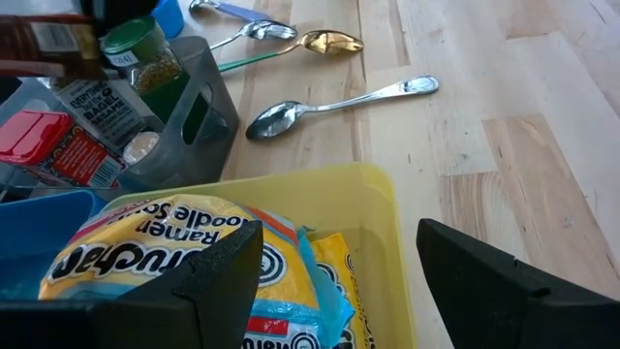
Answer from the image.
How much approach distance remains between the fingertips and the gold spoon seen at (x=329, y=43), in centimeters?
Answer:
26.2 cm
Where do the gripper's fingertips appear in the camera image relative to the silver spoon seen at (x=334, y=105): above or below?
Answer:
below
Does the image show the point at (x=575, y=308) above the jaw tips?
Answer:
no
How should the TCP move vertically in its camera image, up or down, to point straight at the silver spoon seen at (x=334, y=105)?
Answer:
up
